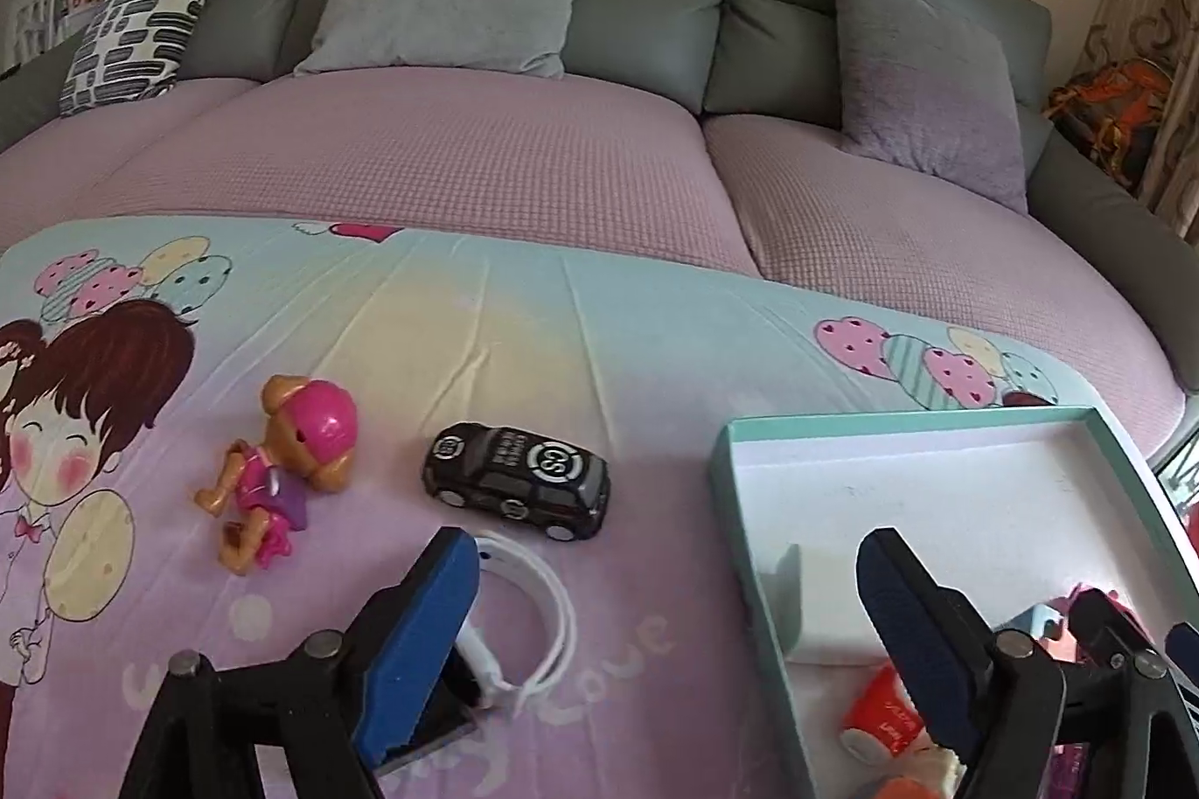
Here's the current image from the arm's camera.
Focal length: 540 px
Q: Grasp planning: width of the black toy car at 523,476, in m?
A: 0.032
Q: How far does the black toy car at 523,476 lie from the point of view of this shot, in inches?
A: 7.1
